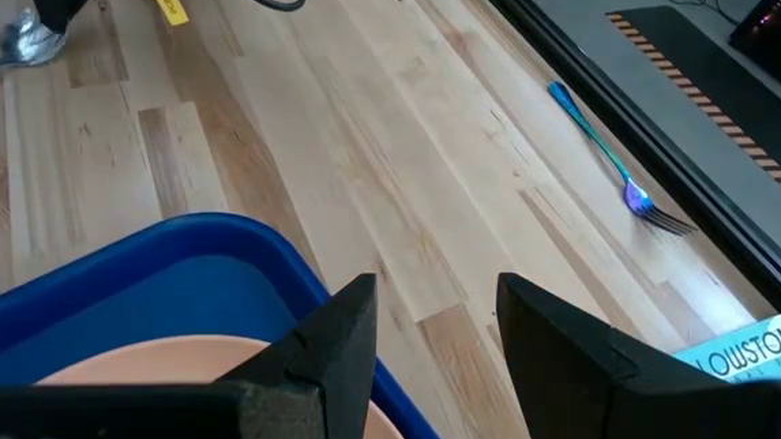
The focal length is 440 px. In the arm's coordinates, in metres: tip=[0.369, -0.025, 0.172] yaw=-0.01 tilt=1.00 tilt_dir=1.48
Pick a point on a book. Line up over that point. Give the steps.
Book: pixel (776, 349)
Going straight down, the gripper lands at: (383, 417)
Offset right in the picture ≈ 0.282 m
Offset up in the picture ≈ 0.061 m
Picture right, in the arm's axes = (cos(yaw), sin(yaw)) = (cos(-0.01), sin(-0.01)) = (1.000, -0.010)
Picture up, in the arm's axes = (-sin(yaw), cos(yaw)) = (0.010, 1.000)
Move = offset right * picture right + offset up * picture up = 0.282 * (1.000, -0.010) + 0.061 * (0.010, 1.000) = (0.283, 0.058) m
New position = tip + move = (0.369, -0.025) + (0.283, 0.058) = (0.652, 0.033) m
Distance to move = sqrt(0.283^2 + 0.058^2) = 0.289 m
Lined up before the move (within 0.02 m)? 0.289 >= 0.02, so no
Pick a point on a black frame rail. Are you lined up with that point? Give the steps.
Black frame rail: pixel (776, 274)
Going straight down, the gripper lands at: (383, 417)
Offset right in the picture ≈ 0.309 m
Offset up in the picture ≈ 0.119 m
Picture right, in the arm's axes = (cos(yaw), sin(yaw)) = (cos(-0.01), sin(-0.01)) = (1.000, -0.010)
Picture up, in the arm's axes = (-sin(yaw), cos(yaw)) = (0.010, 1.000)
Move = offset right * picture right + offset up * picture up = 0.309 * (1.000, -0.010) + 0.119 * (0.010, 1.000) = (0.310, 0.116) m
New position = tip + move = (0.369, -0.025) + (0.310, 0.116) = (0.679, 0.091) m
Distance to move = sqrt(0.310^2 + 0.116^2) = 0.331 m
Lined up (within 0.02 m)? 0.331 >= 0.02, so no
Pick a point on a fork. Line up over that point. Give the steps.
Fork: pixel (639, 202)
Going straight down, the gripper lands at: (383, 417)
Offset right in the picture ≈ 0.223 m
Offset up in the picture ≈ 0.190 m
Picture right, in the arm's axes = (cos(yaw), sin(yaw)) = (cos(-0.01), sin(-0.01)) = (1.000, -0.010)
Picture up, in the arm's axes = (-sin(yaw), cos(yaw)) = (0.010, 1.000)
Move = offset right * picture right + offset up * picture up = 0.223 * (1.000, -0.010) + 0.190 * (0.010, 1.000) = (0.225, 0.188) m
New position = tip + move = (0.369, -0.025) + (0.225, 0.188) = (0.594, 0.163) m
Distance to move = sqrt(0.225^2 + 0.188^2) = 0.293 m
Lined up before the move (within 0.02 m)? 0.293 >= 0.02, so no
